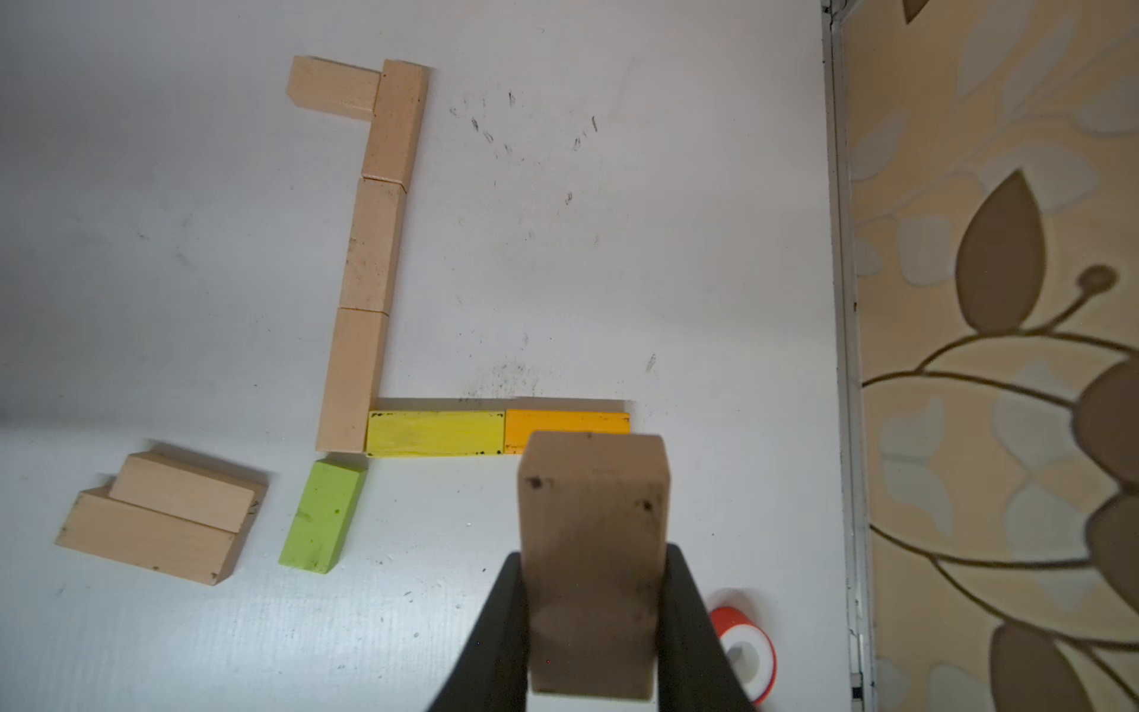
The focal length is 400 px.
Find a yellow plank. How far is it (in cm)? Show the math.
Pixel: (405, 434)
Endpoints: (367, 434), (503, 434)
Size in pixels = 503 - 367 = 136 px
Actual size ≈ 9.2 cm
Distance from the camera = focal length * actual size / size in pixels = 400 * 9.2 / 136 = 27.1 cm
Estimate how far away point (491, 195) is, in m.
0.34
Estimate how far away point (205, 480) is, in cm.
25.7
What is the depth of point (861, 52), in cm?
35.1
